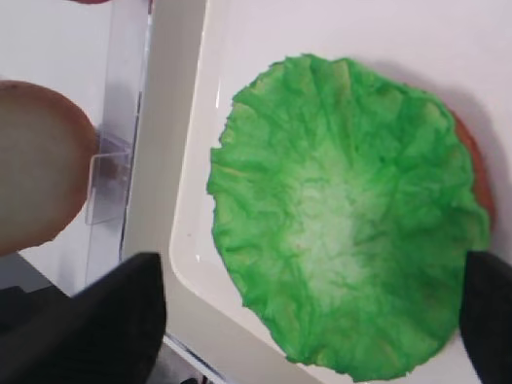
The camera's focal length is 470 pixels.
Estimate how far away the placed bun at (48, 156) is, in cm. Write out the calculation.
Physical size ~ 8.6 cm
Opposite edges: (48, 89), (48, 240)
Size in pixels = 240 - 89 = 151 px
Distance from the camera = focal length * physical size / size in pixels = 470 * 8.6 / 151 = 26.8 cm
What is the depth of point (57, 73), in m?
0.31
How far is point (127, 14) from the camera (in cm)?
26.5
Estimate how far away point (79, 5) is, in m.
0.29
